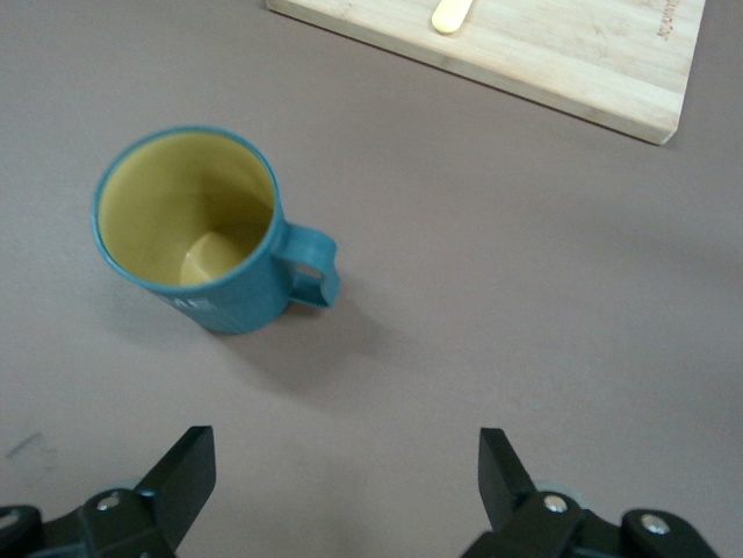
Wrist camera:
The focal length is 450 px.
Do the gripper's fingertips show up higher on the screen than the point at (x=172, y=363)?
No.
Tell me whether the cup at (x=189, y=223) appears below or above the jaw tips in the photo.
Above.
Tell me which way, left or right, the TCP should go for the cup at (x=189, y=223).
Left.
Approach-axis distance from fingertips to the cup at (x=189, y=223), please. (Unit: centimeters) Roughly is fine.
12 cm.
